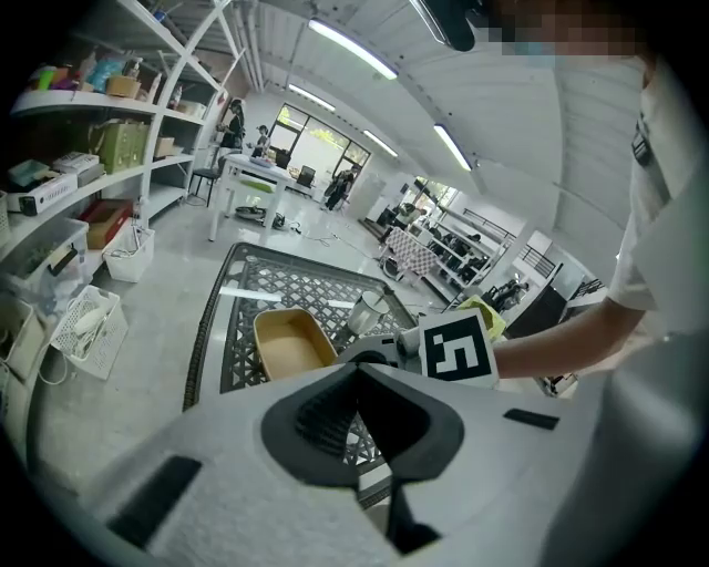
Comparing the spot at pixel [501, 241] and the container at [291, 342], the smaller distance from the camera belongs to the container at [291, 342].
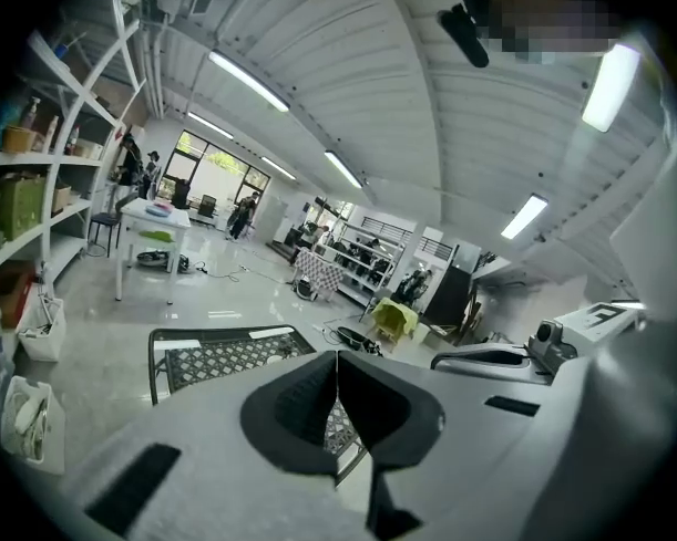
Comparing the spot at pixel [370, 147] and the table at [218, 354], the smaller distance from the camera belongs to the table at [218, 354].
